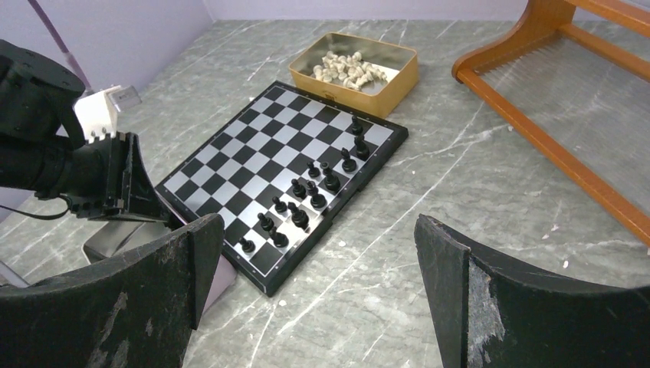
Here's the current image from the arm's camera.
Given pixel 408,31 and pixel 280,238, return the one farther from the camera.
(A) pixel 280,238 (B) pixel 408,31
B
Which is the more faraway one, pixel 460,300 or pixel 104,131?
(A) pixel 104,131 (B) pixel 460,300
A
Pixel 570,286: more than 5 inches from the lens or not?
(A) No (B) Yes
A
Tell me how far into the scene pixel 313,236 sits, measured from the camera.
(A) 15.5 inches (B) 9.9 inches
A
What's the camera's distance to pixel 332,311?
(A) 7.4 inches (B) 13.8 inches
B
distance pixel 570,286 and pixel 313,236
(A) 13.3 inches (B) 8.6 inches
A
